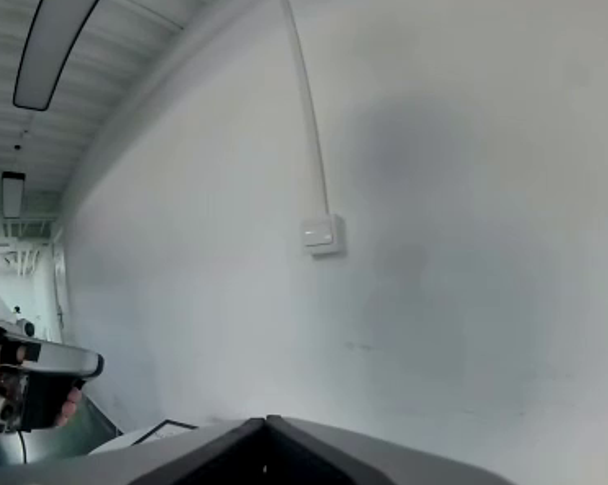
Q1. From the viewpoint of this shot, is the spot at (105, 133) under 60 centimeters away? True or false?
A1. False

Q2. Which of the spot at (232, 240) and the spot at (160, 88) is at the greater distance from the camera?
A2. The spot at (160, 88)

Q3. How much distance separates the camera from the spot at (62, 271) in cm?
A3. 214.4 centimeters

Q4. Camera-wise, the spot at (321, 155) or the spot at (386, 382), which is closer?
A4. The spot at (386, 382)

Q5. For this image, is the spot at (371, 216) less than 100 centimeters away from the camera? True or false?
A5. True

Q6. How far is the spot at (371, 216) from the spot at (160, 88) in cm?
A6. 122.6 centimeters

